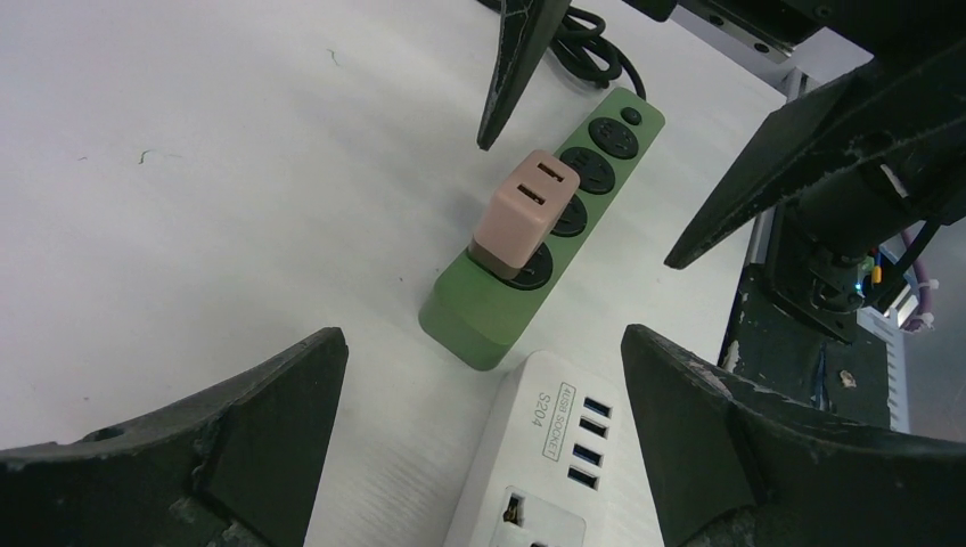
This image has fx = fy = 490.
Ranking the objects by how close they appear to the image's bottom edge, closest first, does the green power strip rank above the plug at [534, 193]?
Answer: yes
If the image is revealed gradually from the bottom up, which of the plug or the green power strip appears last?
Answer: the plug
